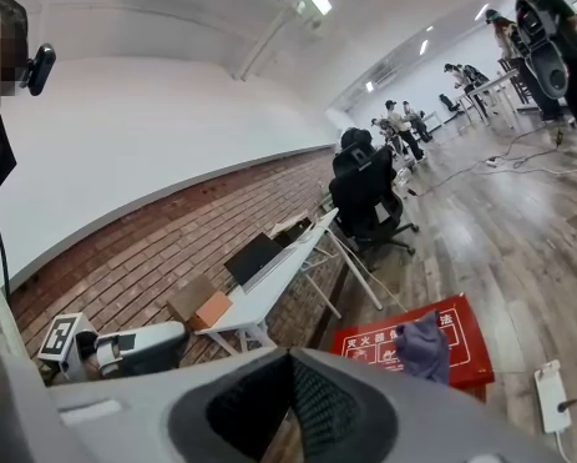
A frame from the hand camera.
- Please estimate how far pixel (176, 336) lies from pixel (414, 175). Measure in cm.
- 418.7 cm
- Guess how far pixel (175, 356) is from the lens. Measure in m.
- 0.172 m
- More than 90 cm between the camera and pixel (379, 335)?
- no
